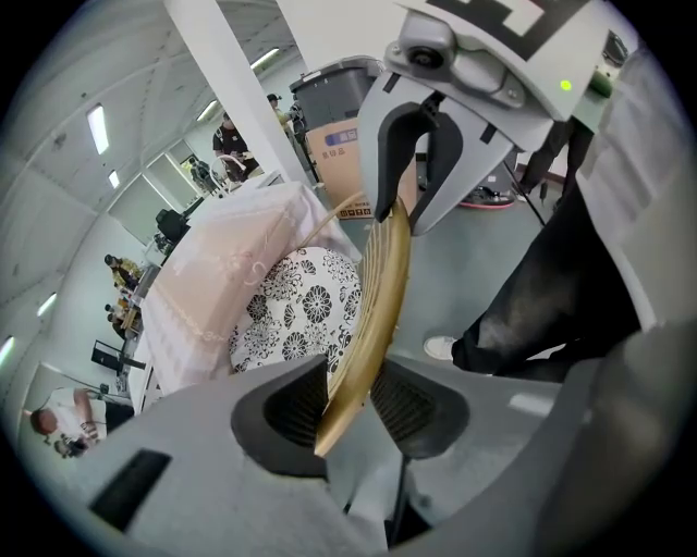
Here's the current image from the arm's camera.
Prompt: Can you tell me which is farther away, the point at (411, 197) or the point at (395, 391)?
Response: The point at (411, 197).

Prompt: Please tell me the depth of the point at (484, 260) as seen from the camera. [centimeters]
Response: It's 78.6 cm away.

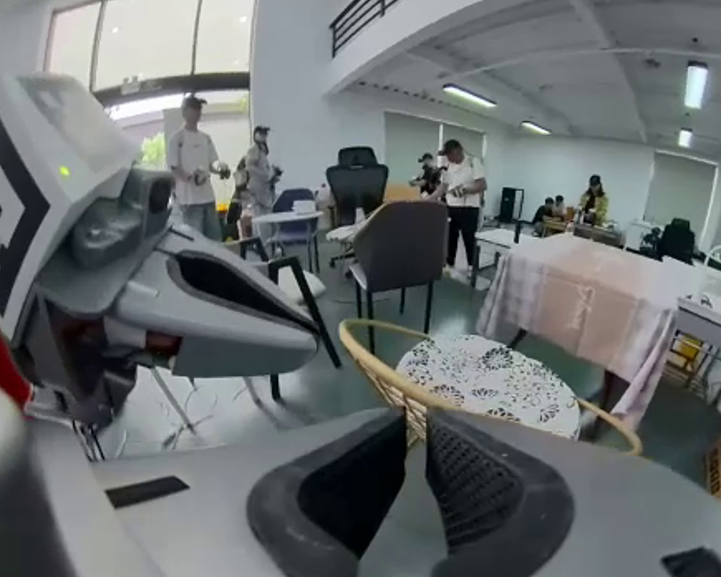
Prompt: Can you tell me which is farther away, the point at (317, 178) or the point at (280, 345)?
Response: The point at (317, 178).

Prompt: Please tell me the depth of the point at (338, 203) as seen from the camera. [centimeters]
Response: It's 211.0 cm away.

